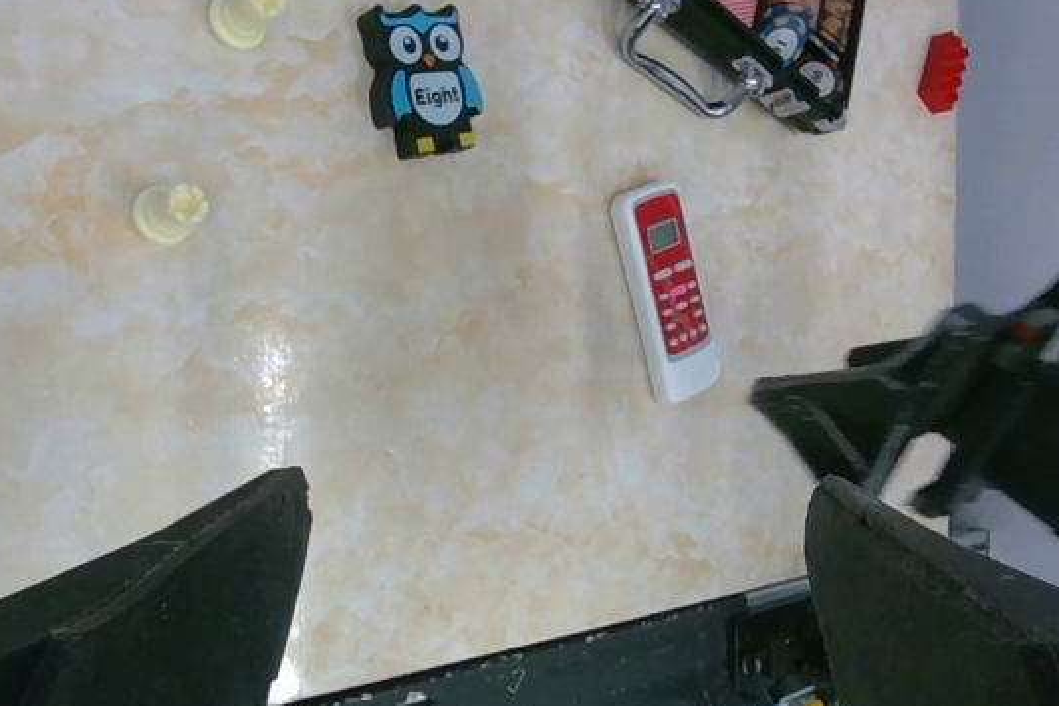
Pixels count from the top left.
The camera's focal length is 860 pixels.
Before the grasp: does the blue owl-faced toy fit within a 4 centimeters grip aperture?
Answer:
No.
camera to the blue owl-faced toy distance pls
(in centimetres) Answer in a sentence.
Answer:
From the lens, the blue owl-faced toy is about 41.3 centimeters away.
